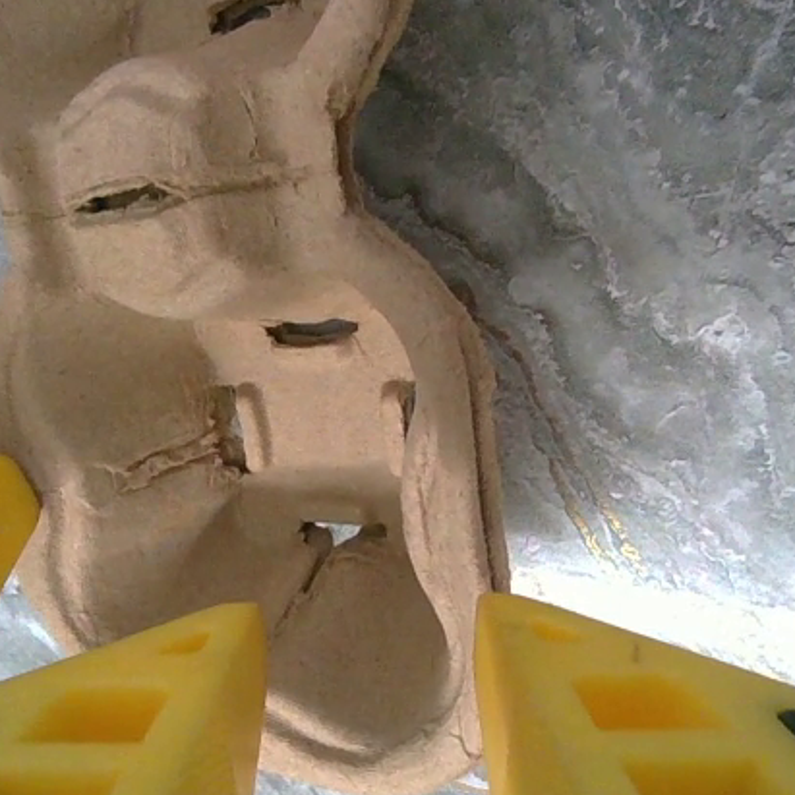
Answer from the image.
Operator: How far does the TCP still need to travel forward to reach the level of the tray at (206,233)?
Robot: Roughly 39 millimeters.
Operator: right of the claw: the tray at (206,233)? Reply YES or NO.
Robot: NO
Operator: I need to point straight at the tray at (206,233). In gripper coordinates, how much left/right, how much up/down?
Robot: Left by 24 millimeters / up by 40 millimeters.
